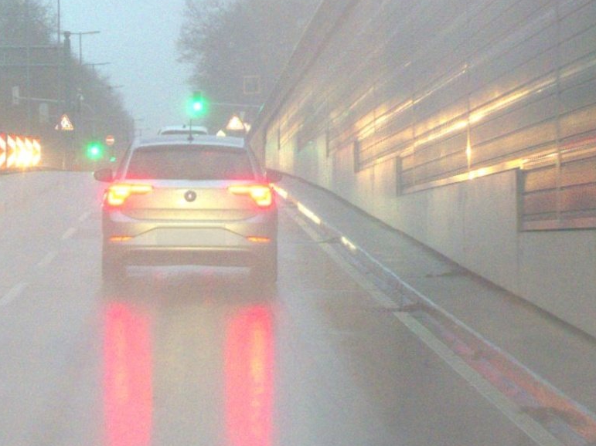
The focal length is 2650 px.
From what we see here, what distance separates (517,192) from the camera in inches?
880

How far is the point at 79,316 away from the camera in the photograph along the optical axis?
79.8ft

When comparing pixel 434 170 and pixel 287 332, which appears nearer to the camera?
pixel 287 332

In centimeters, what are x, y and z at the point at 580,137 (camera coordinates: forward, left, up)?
(1885, -200, 60)

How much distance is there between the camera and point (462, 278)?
24.6m

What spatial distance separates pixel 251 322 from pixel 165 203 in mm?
1352

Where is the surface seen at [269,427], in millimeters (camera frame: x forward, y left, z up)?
(24388, 263, -1872)

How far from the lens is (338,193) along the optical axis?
958 inches

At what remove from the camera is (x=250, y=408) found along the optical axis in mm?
24404

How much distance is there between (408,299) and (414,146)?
9.67 metres

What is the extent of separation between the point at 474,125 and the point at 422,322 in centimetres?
520

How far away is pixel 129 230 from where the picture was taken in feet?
79.9

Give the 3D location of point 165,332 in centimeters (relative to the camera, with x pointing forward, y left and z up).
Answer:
(2449, 123, -101)

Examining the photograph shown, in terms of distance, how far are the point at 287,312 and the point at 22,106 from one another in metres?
52.4

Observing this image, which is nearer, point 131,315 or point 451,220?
point 131,315

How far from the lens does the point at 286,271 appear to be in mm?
24509

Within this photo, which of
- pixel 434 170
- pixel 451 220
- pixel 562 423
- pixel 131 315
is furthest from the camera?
pixel 434 170

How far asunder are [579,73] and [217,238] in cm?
629

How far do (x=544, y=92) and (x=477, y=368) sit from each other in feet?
11.8

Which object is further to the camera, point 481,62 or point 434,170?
point 434,170

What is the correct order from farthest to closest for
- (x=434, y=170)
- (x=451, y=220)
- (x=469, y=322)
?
1. (x=434, y=170)
2. (x=451, y=220)
3. (x=469, y=322)

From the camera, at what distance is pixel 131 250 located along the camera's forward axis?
80.0ft

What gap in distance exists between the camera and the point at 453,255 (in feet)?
95.1
